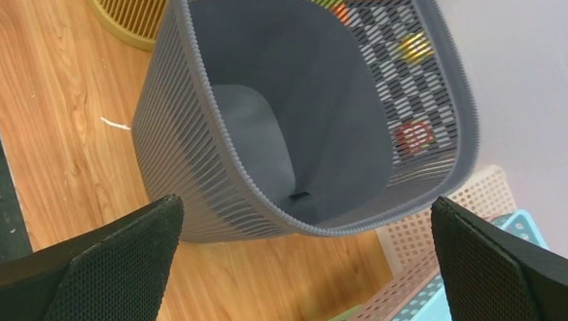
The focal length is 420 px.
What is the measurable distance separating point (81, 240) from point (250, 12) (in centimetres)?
37.0

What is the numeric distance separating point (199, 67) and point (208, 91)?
0.60 inches

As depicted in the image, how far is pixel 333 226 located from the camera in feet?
0.978

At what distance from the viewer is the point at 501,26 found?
677 mm

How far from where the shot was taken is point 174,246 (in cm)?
14.9

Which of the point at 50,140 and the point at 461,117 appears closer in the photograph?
the point at 461,117

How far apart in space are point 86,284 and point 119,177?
42.9 cm

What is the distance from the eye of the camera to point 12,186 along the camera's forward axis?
453mm

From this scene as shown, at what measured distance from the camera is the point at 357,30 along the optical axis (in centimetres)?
44.6

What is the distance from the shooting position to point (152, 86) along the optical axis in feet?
1.235

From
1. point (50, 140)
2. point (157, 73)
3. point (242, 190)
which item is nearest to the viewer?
point (242, 190)

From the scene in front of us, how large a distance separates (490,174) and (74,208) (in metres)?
0.596

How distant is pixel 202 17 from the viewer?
1.343ft

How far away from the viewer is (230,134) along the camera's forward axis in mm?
575

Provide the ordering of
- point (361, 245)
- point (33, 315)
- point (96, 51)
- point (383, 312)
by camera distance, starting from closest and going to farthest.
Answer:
point (33, 315), point (383, 312), point (96, 51), point (361, 245)

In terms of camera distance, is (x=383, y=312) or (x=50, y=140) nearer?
(x=383, y=312)

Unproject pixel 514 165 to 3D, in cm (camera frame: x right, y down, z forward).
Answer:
(41.6, 1.0, 72.0)

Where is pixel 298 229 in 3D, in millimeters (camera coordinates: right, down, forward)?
(9, 41, 250)

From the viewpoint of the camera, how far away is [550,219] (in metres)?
0.686

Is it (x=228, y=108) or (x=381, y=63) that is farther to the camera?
(x=228, y=108)

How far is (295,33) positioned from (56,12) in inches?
11.18

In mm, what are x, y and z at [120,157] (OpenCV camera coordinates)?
(-189, -4, 504)

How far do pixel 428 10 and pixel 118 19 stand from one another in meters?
0.362
